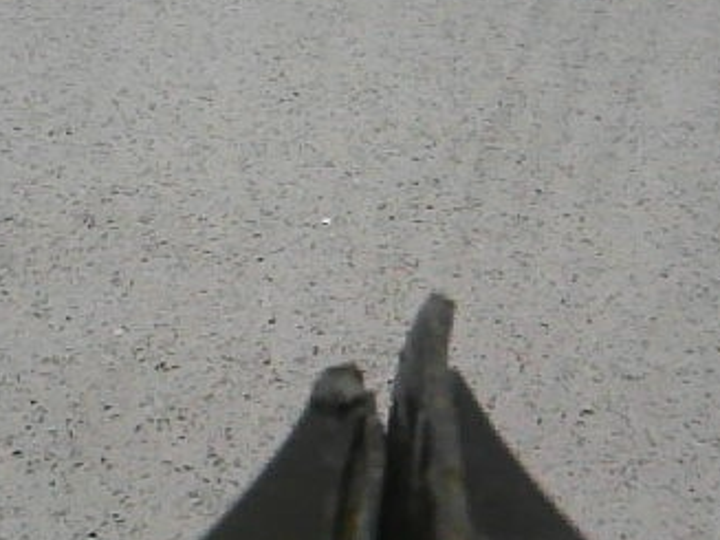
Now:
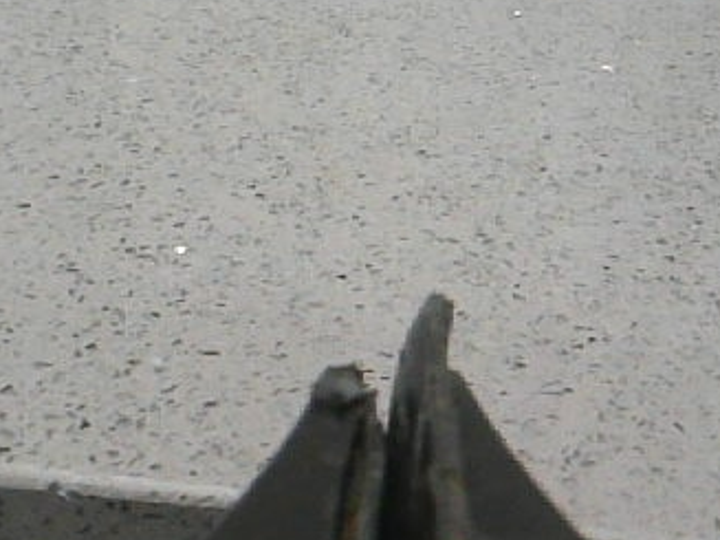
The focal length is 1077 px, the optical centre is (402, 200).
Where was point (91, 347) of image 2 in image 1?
out of view
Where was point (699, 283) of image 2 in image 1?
hidden
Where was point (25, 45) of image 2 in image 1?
out of view
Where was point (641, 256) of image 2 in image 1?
hidden
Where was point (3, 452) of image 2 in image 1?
out of view
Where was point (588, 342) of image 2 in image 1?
out of view
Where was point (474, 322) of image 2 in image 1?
out of view
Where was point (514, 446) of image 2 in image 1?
out of view
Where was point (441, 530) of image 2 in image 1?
on the gripper
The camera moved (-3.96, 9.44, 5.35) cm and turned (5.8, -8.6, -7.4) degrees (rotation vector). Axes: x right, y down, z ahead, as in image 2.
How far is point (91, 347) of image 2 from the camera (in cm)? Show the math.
In image 1: out of view, so can't triangulate
Estimated depth ≈ 21.3 cm
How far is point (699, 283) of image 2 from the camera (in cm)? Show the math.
In image 1: hidden, so can't triangulate
Estimated depth ≈ 25.9 cm
